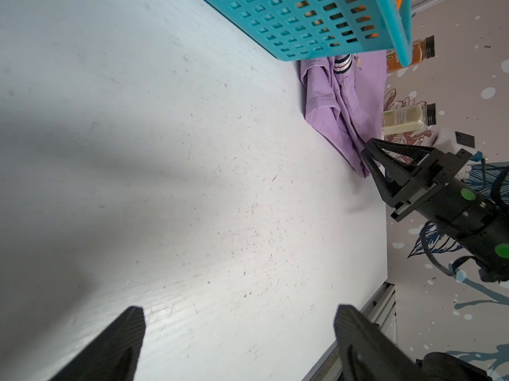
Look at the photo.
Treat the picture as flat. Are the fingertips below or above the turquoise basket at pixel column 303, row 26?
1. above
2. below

2

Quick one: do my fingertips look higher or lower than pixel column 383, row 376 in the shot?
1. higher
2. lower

1

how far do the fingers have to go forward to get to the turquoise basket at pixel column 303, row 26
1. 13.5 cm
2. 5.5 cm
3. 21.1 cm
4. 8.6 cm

1

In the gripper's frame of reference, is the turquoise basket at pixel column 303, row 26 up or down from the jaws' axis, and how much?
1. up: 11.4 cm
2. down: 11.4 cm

1

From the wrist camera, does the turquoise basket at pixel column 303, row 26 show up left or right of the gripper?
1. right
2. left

1

